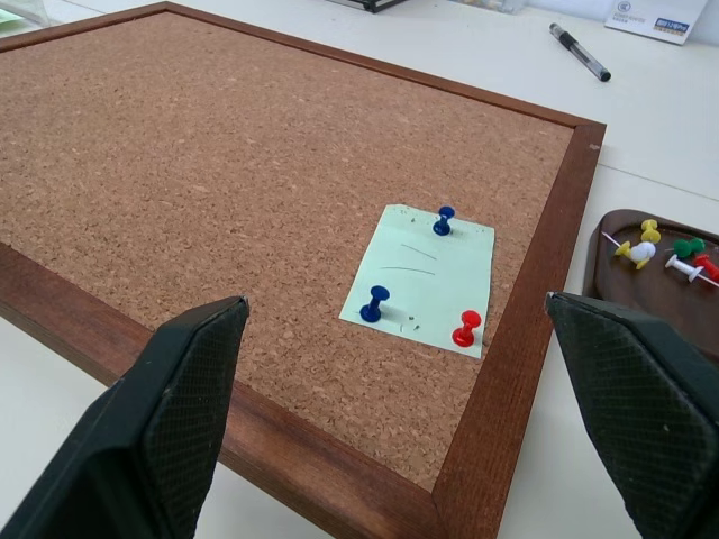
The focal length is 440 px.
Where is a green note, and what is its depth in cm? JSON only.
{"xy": [422, 267], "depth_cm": 17.4}
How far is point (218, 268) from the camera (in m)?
0.17
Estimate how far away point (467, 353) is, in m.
0.15
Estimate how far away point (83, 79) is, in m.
0.27
